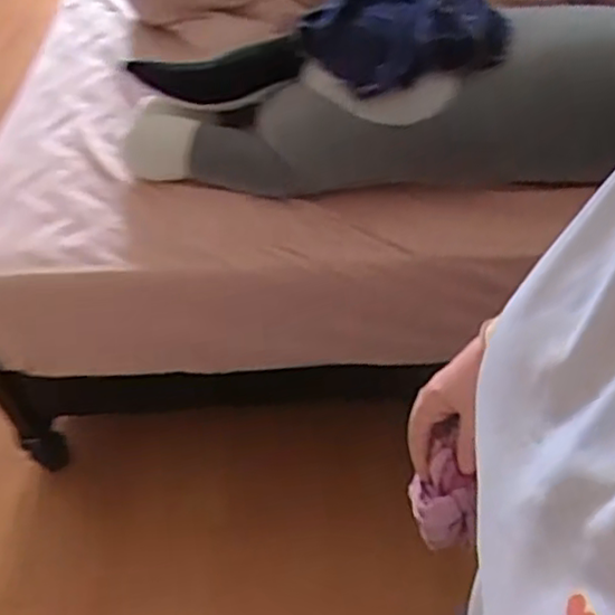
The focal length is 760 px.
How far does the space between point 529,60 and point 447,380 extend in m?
0.532

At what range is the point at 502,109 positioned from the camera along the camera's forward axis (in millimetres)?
962

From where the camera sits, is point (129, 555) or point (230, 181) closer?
point (230, 181)

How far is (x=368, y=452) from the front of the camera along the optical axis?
136.9cm

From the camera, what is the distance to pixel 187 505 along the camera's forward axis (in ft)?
4.607

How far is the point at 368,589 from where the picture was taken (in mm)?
1298

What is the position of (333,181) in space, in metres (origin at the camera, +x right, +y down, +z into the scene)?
(0.036, -0.170, 1.023)

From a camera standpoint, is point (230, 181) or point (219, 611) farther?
point (219, 611)

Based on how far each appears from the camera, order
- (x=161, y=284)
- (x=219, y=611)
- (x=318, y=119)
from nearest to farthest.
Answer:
(x=318, y=119), (x=161, y=284), (x=219, y=611)

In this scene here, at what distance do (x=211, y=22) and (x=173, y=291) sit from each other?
1.850 feet

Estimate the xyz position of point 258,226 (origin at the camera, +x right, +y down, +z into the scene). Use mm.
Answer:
(-68, -113, 1054)

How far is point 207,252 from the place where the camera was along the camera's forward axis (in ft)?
3.518

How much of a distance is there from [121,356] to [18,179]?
318 mm

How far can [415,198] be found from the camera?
3.322 ft

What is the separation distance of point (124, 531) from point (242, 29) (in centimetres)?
94.3

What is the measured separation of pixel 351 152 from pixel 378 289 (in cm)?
18.9

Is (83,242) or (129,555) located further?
(129,555)

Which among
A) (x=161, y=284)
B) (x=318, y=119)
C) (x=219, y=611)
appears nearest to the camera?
(x=318, y=119)

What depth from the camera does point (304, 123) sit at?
3.238 feet

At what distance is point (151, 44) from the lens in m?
1.422

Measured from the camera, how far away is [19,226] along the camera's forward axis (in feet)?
3.674

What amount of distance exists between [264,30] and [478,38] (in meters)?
0.513

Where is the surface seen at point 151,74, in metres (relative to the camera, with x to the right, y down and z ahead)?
(-0.229, -0.343, 1.113)
